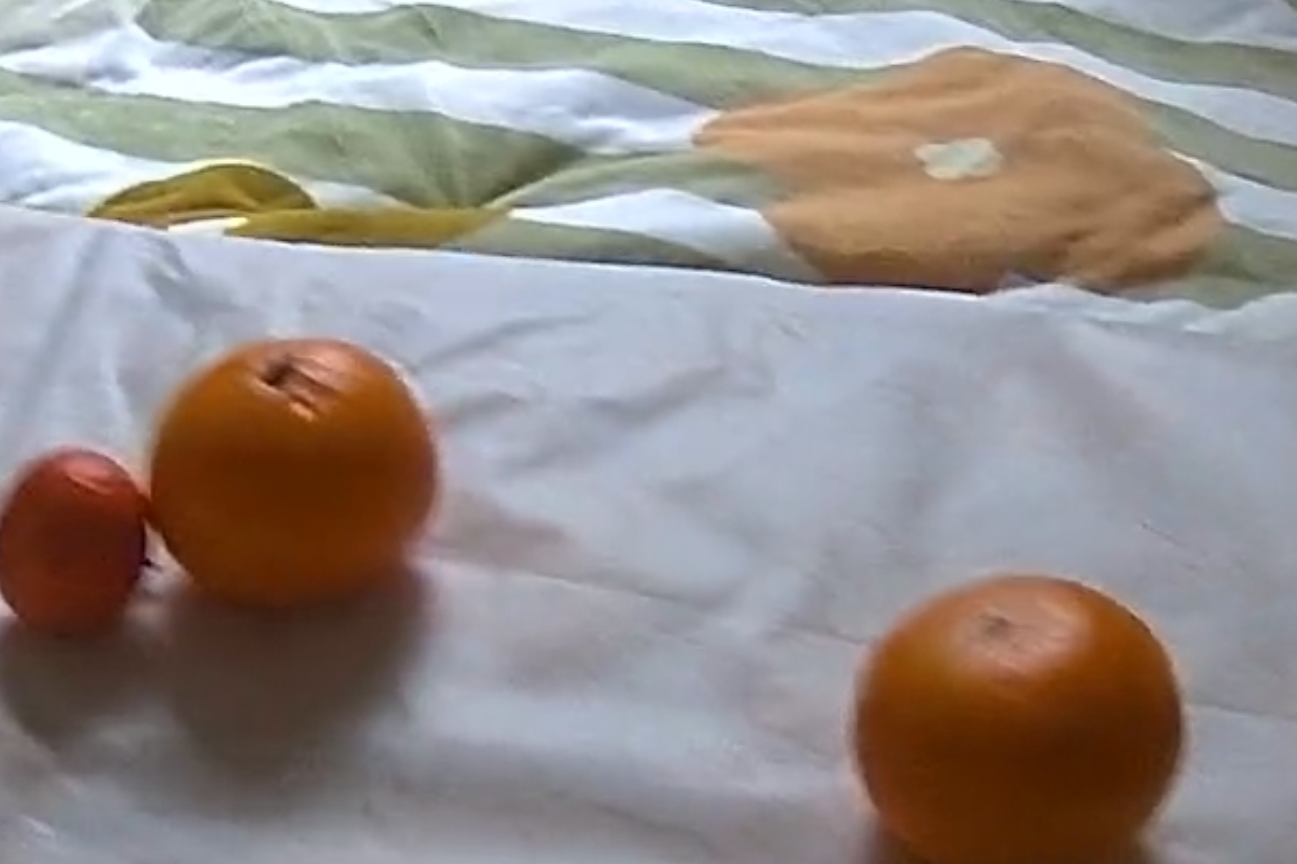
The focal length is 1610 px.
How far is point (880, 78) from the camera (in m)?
0.931
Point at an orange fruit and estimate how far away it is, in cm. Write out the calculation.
Position in the image: (1015, 716)
Endpoints: (855, 762), (1178, 697)
Size in the image = √((1178 - 855)² + (762 - 697)²) = 329 px
True size ≈ 5.7 cm
Depth = focal length · true size / size in the image = 1610 · 5.7 / 329 = 27.9 cm
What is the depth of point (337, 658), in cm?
31.8
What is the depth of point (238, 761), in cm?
29.7
